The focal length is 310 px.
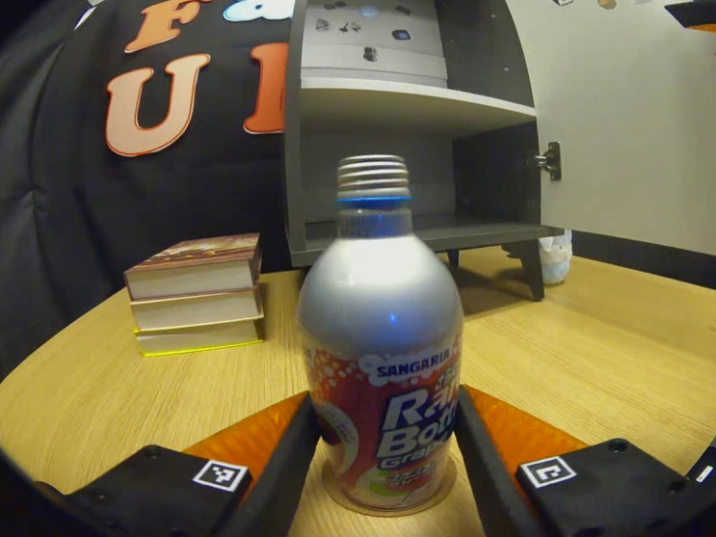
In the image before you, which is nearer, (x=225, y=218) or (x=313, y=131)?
(x=313, y=131)

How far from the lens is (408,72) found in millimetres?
534

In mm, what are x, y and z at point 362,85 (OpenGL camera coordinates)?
(1, 218, -272)

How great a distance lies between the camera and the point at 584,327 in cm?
32.3

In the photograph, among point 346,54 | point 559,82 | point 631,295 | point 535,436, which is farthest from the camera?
point 346,54

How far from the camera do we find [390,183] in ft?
0.317

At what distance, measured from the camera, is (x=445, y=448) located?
11.4 centimetres

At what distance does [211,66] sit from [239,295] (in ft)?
2.267

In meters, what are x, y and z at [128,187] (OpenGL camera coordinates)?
(-0.592, 0.223, -0.602)

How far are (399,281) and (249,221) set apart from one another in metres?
0.681

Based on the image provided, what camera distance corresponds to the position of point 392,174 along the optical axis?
0.096m

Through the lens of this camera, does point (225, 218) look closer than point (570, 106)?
No

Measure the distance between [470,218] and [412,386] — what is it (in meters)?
0.462

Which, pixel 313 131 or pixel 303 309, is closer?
pixel 303 309

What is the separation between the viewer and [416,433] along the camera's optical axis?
9.7cm

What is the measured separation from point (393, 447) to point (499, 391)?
0.191 m

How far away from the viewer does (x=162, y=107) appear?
562 mm

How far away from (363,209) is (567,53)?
439 millimetres

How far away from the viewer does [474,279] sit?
0.561m

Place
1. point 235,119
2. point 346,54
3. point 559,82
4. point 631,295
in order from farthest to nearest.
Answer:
point 235,119 → point 346,54 → point 631,295 → point 559,82

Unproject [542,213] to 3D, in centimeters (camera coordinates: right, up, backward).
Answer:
(26.3, 8.8, -37.9)

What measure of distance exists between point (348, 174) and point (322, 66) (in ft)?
1.901

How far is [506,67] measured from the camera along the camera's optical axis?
381 mm
